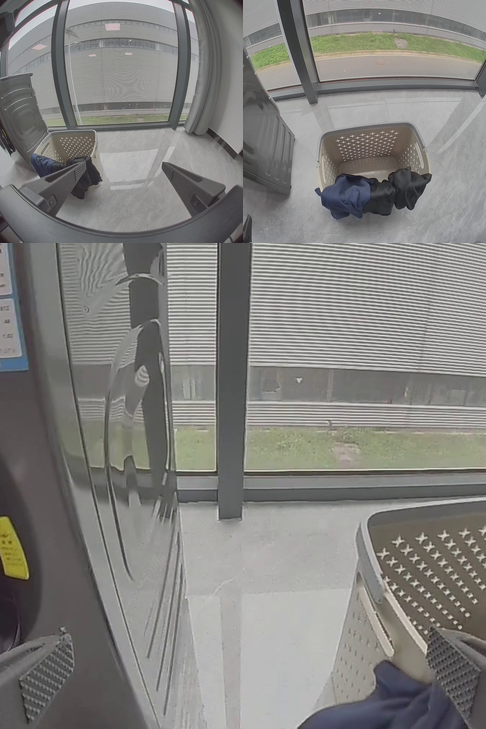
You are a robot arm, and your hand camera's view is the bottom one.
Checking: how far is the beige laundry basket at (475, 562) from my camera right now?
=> 58.3 centimeters
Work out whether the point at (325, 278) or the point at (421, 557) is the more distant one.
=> the point at (325, 278)
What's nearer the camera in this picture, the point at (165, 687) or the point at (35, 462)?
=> the point at (35, 462)
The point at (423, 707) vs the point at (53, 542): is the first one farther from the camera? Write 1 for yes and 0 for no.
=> 1
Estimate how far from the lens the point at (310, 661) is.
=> 68.7 centimeters
